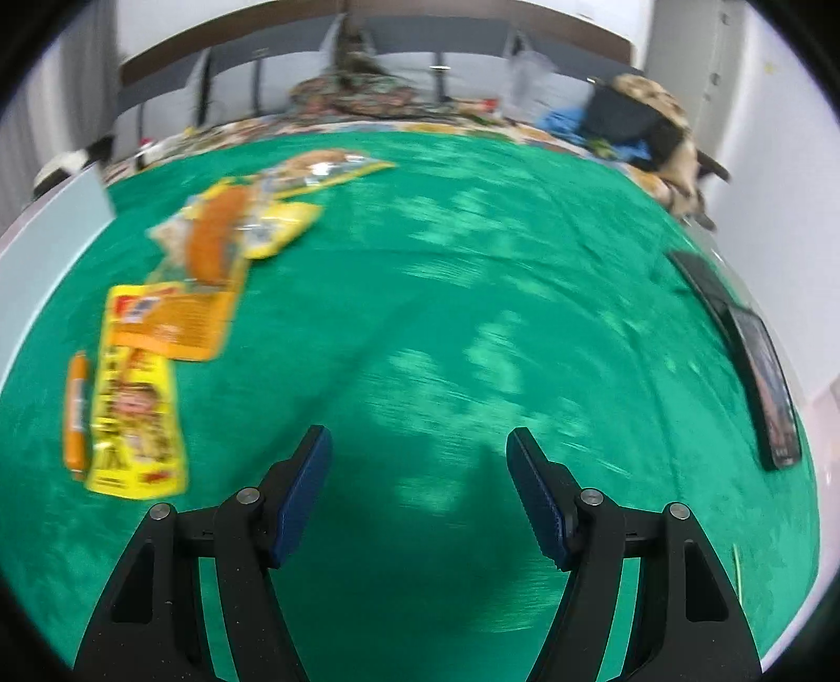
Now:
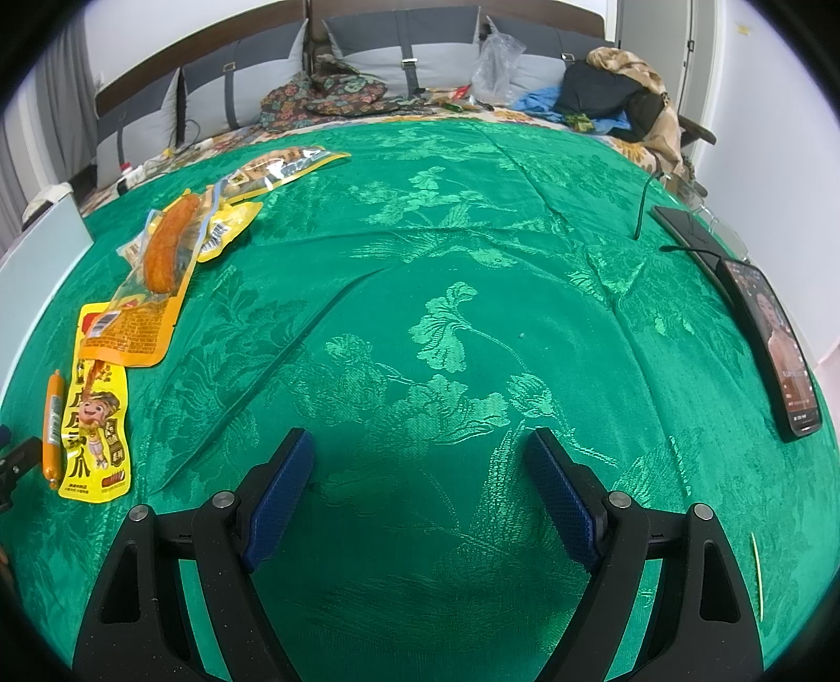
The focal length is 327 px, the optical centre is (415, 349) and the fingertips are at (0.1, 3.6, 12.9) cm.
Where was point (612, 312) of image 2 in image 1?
[633, 349]
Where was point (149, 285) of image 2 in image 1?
[195, 275]
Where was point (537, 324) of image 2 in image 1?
[572, 355]
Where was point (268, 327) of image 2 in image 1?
[331, 335]
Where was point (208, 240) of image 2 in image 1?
[256, 235]
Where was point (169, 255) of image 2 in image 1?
[219, 246]
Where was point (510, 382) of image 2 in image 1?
[553, 404]
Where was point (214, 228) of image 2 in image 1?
[264, 224]
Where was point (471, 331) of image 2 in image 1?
[519, 357]
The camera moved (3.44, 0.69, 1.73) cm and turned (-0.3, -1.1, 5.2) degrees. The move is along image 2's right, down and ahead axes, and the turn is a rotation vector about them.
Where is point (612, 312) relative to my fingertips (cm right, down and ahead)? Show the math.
Match in image 1: (633, 349)
Lens distortion: too large to triangulate
Depth by eye ≈ 16.3 cm
Right of the camera ≈ 11.4 cm
Down from the camera ≈ -2.1 cm
From the fingertips = (right, down, depth) - fingertips = (11.4, -2.1, 16.3) - (0.1, 3.6, 12.9) = (11.3, -5.7, 3.4) cm
Would the fingertips close on that exact spot? no
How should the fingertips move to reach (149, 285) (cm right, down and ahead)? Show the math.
Match in image 1: (195, 275)
Lens distortion: too large to triangulate
Depth by eye ≈ 17.3 cm
Right of the camera ≈ -19.1 cm
Down from the camera ≈ -4.6 cm
From the fingertips = (right, down, depth) - fingertips = (-19.1, -4.6, 17.3) - (0.1, 3.6, 12.9) = (-19.2, -8.2, 4.4) cm
Would the fingertips close on that exact spot? no
